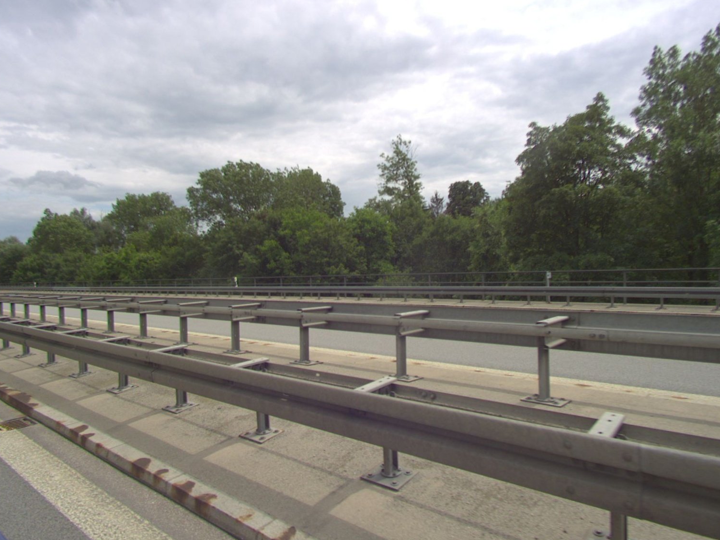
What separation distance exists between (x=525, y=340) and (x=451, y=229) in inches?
1541

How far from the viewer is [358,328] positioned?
17.3ft

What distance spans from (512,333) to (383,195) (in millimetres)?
70114

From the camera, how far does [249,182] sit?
65.7 m

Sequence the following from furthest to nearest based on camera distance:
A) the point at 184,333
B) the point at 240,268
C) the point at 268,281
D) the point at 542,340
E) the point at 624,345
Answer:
the point at 240,268 → the point at 268,281 → the point at 184,333 → the point at 542,340 → the point at 624,345

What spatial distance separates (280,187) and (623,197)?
46.2 meters

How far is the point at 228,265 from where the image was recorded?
47551 mm

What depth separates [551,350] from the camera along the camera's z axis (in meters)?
3.61

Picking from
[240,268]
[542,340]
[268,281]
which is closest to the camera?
[542,340]

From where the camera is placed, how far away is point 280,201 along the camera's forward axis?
60.8 meters

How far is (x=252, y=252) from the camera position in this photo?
49.3 meters

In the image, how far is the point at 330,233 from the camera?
43828mm

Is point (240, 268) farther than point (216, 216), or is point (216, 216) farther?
point (216, 216)

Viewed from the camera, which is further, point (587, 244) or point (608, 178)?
point (608, 178)

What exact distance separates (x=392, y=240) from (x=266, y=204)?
886 inches

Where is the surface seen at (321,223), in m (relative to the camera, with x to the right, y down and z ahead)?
(-3.88, -4.48, 47.67)

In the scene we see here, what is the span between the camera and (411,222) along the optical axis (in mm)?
49708

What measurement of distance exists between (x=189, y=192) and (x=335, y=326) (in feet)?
211

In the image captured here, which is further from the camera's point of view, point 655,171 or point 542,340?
point 655,171

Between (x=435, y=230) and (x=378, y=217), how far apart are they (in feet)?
19.9

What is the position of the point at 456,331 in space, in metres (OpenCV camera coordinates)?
(0.91, 0.56, 4.52)

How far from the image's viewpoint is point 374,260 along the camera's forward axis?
46.3m

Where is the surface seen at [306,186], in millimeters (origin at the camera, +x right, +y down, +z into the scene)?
(-8354, -12596, 73927)
